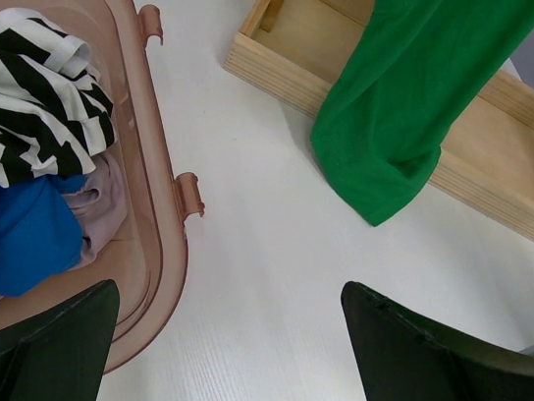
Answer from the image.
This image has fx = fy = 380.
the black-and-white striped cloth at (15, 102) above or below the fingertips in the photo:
above
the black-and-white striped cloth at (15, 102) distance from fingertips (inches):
8.4
